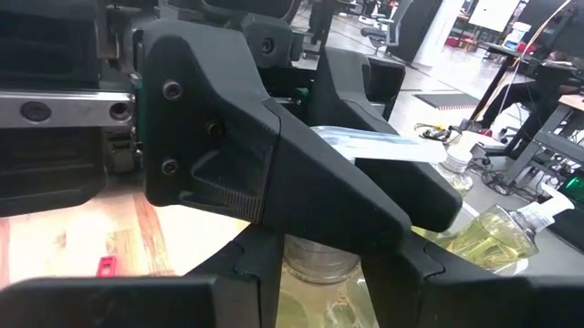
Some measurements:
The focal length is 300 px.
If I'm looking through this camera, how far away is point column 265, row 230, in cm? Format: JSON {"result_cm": 8.3}
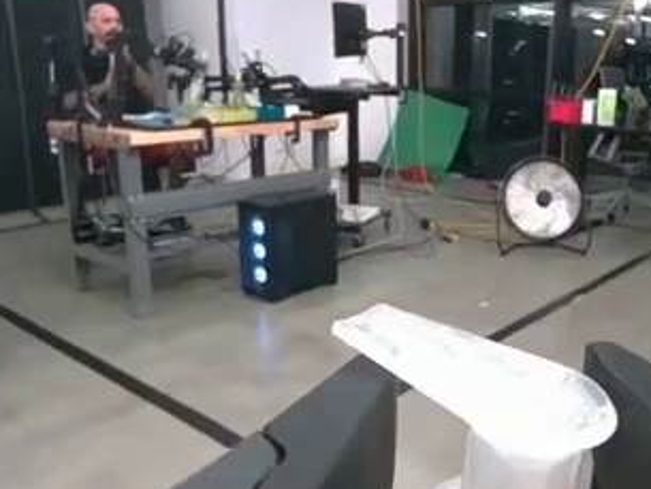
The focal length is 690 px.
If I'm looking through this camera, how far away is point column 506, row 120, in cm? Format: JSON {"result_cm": 527.3}
